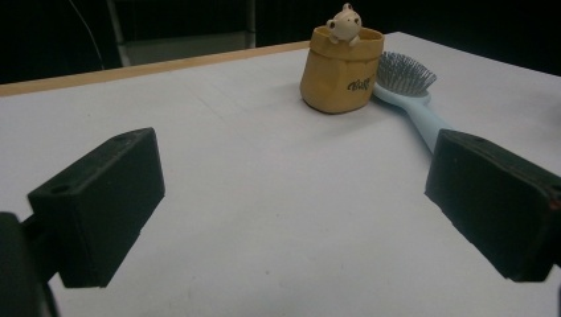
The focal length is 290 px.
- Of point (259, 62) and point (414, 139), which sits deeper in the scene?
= point (259, 62)
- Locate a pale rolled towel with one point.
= No pale rolled towel visible.
